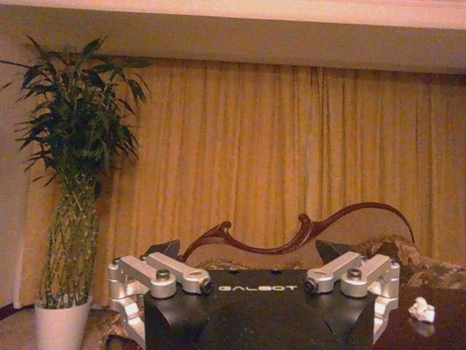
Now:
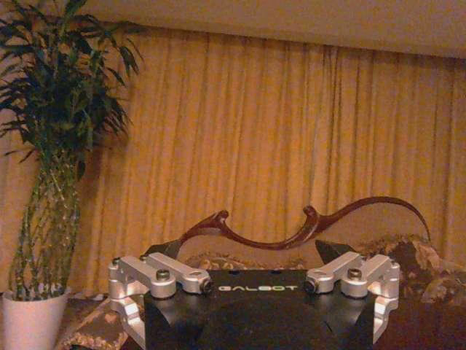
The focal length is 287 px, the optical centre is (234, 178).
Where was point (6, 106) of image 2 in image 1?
[32, 138]
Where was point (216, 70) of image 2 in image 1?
[214, 94]
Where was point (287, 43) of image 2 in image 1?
[277, 66]
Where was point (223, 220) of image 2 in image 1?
[227, 230]
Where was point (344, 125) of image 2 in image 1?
[332, 138]
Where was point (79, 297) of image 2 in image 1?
[96, 308]
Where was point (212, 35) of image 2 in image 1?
[209, 63]
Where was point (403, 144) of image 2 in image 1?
[388, 153]
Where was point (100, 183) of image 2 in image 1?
[112, 201]
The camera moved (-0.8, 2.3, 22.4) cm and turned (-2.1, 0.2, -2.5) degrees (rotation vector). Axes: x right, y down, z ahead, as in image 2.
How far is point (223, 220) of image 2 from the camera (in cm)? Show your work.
In image 1: (227, 230)
Lens distortion: small
Without the rotation = (227, 230) rotated by (2.1, -0.2, 2.5) degrees = (224, 219)
Shift in x = 224 - 223 = 1 px, too small to triangulate
Estimated depth ≈ 184.6 cm
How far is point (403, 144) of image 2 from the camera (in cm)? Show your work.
In image 1: (388, 153)
Lens distortion: small
Without the rotation = (388, 153) rotated by (2.1, -0.2, 2.5) degrees = (388, 149)
Shift in x = 388 - 403 = -15 px
Pixels from centre = 388 - 234 = 154 px
Depth = (focal length · move right - pixels from centre · move ahead) / shift = (287 · (-0.8) - 154 · 22.4) / (-15) = (-229.6 - 3449.6) / (-15) = -3679.2 / (-15) = 245.3 cm
